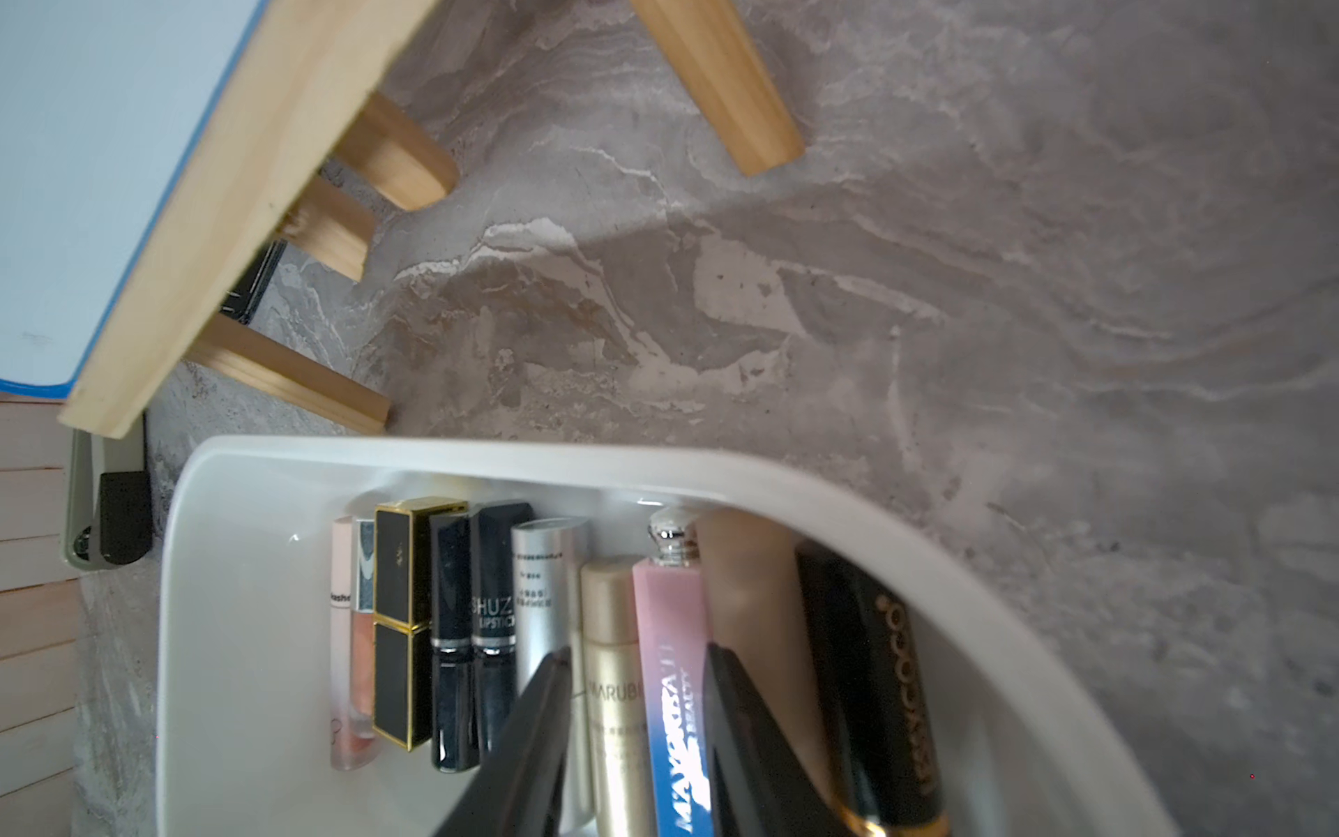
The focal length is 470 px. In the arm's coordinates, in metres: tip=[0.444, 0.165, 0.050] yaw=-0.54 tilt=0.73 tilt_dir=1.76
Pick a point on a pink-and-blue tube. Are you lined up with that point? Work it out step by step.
Pink-and-blue tube: at (666, 623)
Going straight down, the gripper lands at: (692, 660)
Error right in the picture: about -0.007 m
Error up in the picture: about 0.006 m
Picture right, in the arm's axes = (cos(yaw), sin(yaw)) = (cos(-0.54), sin(-0.54)) = (0.858, -0.514)
Picture up, in the arm's axes = (-sin(yaw), cos(yaw)) = (0.514, 0.858)
Move = error right * picture right + error up * picture up = -0.007 * (0.858, -0.514) + 0.006 * (0.514, 0.858) = (-0.003, 0.009) m
Target = tip + move = (0.444, 0.165) + (-0.003, 0.009) = (0.441, 0.174) m
Length of the move = sqrt((-0.003)^2 + 0.009^2) = 0.009 m
Lined up (within 0.02 m)? 0.009 < 0.02, so yes
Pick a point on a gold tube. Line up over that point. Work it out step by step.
Gold tube: at (613, 637)
Going straight down, the gripper lands at: (692, 660)
Error right in the picture: about -0.023 m
Error up in the picture: about 0.000 m
Picture right, in the arm's axes = (cos(yaw), sin(yaw)) = (cos(-0.54), sin(-0.54)) = (0.858, -0.514)
Picture up, in the arm's axes = (-sin(yaw), cos(yaw)) = (0.514, 0.858)
Move = error right * picture right + error up * picture up = -0.023 * (0.858, -0.514) + 0.000 * (0.514, 0.858) = (-0.020, 0.012) m
Target = tip + move = (0.444, 0.165) + (-0.020, 0.012) = (0.424, 0.177) m
Length of the move = sqrt((-0.020)^2 + 0.012^2) = 0.023 m
Lined up to begin with (within 0.02 m)? 0.023 >= 0.02, so no
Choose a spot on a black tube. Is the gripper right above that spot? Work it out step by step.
Black tube: at (876, 652)
Going straight down, the gripper lands at: (692, 660)
Error right in the picture: about 0.037 m
Error up in the picture: about 0.009 m
Picture right, in the arm's axes = (cos(yaw), sin(yaw)) = (cos(-0.54), sin(-0.54)) = (0.858, -0.514)
Picture up, in the arm's axes = (-sin(yaw), cos(yaw)) = (0.514, 0.858)
Move = error right * picture right + error up * picture up = 0.037 * (0.858, -0.514) + 0.009 * (0.514, 0.858) = (0.036, -0.011) m
Target = tip + move = (0.444, 0.165) + (0.036, -0.011) = (0.480, 0.154) m
Length of the move = sqrt(0.036^2 + (-0.011)^2) = 0.038 m
Lined up (within 0.02 m)? 0.038 >= 0.02, so no
